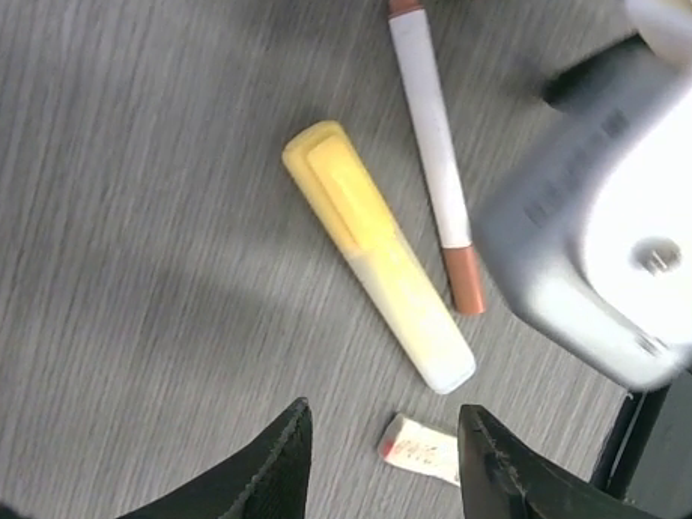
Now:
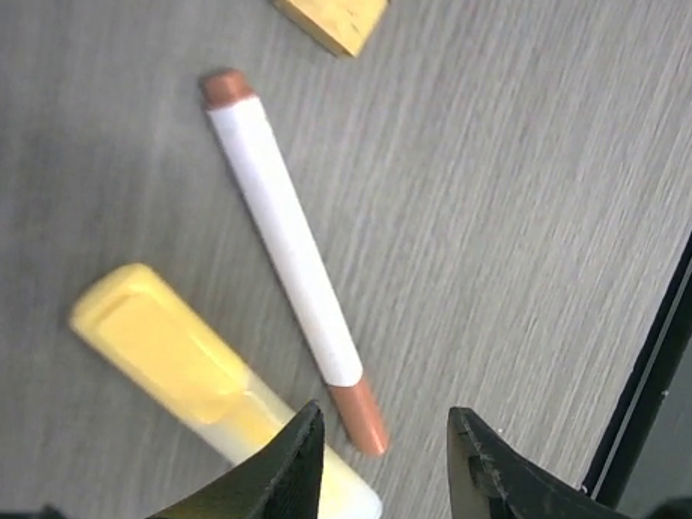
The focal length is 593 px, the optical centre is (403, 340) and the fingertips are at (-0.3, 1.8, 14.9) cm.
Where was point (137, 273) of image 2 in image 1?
[333, 123]
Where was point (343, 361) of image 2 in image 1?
[458, 229]
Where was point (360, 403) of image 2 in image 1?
[468, 264]
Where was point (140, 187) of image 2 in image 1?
[336, 69]
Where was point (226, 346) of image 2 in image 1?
[381, 194]
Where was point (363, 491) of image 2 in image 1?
[462, 345]
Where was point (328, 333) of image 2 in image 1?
[449, 203]
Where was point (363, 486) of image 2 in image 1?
[462, 341]
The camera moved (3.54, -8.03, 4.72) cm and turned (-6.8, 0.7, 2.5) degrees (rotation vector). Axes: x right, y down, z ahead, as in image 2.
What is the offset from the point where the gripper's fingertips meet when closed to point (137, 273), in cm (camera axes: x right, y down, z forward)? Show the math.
Same point in image 1: (333, 123)
Lens distortion: small
With the camera's turn undone = (333, 123) rotated by (6.8, -0.7, -2.5) degrees = (310, 42)
Shift in y = 42 - 273 = -231 px
Pixels from centre = 42 - 340 = -298 px
Depth = (focal length * move down - pixels from centre * move ahead) / shift = (593 * (-8.03) - (-298) * 4.72) / (-231) = (-4761.79 - (-1406.56)) / (-231) = -3355.23 / (-231) = 14.5 cm
Right of the camera = (x - centre x) * depth / focal length = (137 - 403) * 14.5 / 593 = -6.5 cm
Down from the camera = (y - centre y) * depth / focal length = (273 - 340) * 14.5 / 593 = -1.6 cm
From the fingertips = (right, down, depth) - fingertips = (-6.5, -1.6, 14.5) - (-0.3, 1.8, 14.9) = (-6.2, -3.4, -0.4) cm
Between the fingers? no
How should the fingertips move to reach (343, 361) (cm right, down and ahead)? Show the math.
Same point in image 1: (458, 229)
Lens distortion: small
With the camera's turn undone = (458, 229) rotated by (6.8, -0.7, -2.5) degrees = (446, 152)
Shift in y = 152 - 361 = -209 px
Pixels from centre = 152 - 340 = -188 px
Depth = (focal length * move down - pixels from centre * move ahead) / shift = (593 * (-8.03) - (-188) * 4.72) / (-209) = (-4761.79 - (-887.36)) / (-209) = -3874.43 / (-209) = 18.5 cm
Right of the camera = (x - centre x) * depth / focal length = (343 - 403) * 18.5 / 593 = -1.9 cm
Down from the camera = (y - centre y) * depth / focal length = (361 - 340) * 18.5 / 593 = 0.7 cm
From the fingertips = (right, down, depth) - fingertips = (-1.9, 0.7, 18.5) - (-0.3, 1.8, 14.9) = (-1.6, -1.1, 3.6) cm
Between the fingers? no
